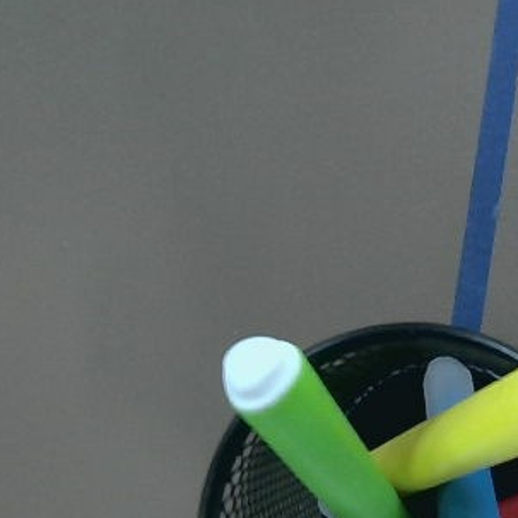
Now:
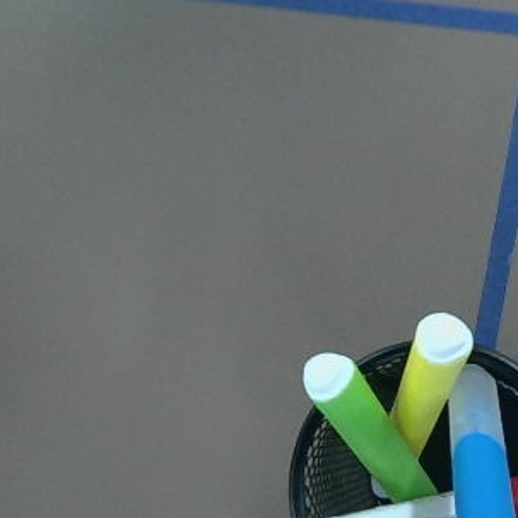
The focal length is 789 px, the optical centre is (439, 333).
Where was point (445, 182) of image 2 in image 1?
[407, 110]
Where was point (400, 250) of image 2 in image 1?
[351, 202]
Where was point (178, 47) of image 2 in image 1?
out of view
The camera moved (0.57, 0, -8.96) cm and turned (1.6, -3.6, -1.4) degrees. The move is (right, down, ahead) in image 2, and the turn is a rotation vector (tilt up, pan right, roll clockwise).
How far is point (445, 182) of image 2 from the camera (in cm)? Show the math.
Same point in image 1: (407, 110)
Lens distortion: small
Without the rotation = (407, 110) rotated by (-1.6, 3.6, 1.4) degrees = (462, 134)
Disparity in y = 134 − 182 = -48 px
Pixels from centre = 134 − 333 = -199 px
Depth = (focal length × move down − pixels from centre × move ahead) / disparity = (789 × 0 − (-199) × (-8.96)) / (-48) = (0 − 1783.04) / (-48) = -1783.04 / (-48) = 37.1 cm
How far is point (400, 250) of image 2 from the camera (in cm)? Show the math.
Same point in image 1: (351, 202)
Lens distortion: small
Without the rotation = (351, 202) rotated by (-1.6, 3.6, 1.4) degrees = (404, 224)
Disparity in y = 224 − 250 = -26 px
Pixels from centre = 224 − 333 = -109 px
Depth = (focal length × move down − pixels from centre × move ahead) / disparity = (789 × 0 − (-109) × (-8.96)) / (-26) = (0 − 976.64) / (-26) = -976.64 / (-26) = 37.6 cm
